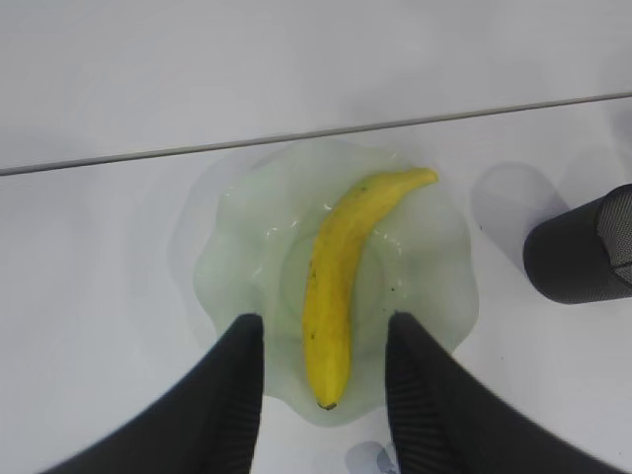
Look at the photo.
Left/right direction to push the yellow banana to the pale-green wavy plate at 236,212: left.
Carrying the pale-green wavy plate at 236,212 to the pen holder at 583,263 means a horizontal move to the right in the frame.
